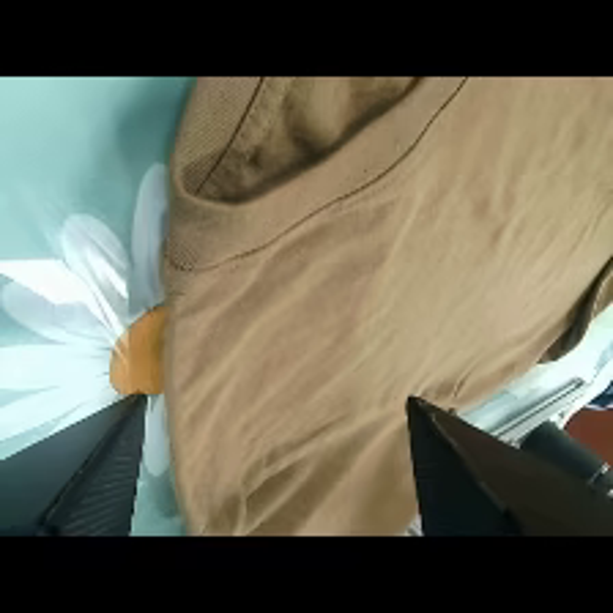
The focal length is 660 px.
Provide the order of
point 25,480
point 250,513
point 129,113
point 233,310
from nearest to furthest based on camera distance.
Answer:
point 25,480, point 129,113, point 233,310, point 250,513

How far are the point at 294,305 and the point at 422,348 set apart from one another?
135mm

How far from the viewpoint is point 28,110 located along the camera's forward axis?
0.426 ft

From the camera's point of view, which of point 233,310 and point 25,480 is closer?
point 25,480

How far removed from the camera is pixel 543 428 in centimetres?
68.6

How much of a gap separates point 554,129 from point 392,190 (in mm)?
119

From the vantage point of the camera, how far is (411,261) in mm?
283

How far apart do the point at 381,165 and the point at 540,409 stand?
53.0 centimetres

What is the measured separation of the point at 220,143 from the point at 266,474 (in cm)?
17.7

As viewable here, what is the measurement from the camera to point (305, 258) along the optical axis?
0.225m

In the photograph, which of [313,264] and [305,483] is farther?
[305,483]

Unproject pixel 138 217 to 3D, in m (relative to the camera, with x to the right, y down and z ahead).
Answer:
(-0.037, -0.025, 0.165)

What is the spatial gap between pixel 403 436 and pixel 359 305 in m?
0.162

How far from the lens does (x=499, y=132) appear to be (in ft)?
0.895

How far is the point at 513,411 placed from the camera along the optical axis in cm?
61.2

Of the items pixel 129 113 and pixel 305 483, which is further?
pixel 305 483

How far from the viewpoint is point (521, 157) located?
0.301 metres

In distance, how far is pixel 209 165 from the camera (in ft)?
0.554

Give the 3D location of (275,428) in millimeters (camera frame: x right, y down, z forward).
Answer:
(-5, 47, 281)

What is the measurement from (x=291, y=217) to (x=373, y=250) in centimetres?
5.8

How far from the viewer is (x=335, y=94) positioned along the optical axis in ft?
0.619

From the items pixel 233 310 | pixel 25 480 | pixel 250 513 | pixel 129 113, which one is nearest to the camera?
pixel 25 480

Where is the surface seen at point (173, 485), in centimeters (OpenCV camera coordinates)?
(-4.3, 6.4, 25.1)
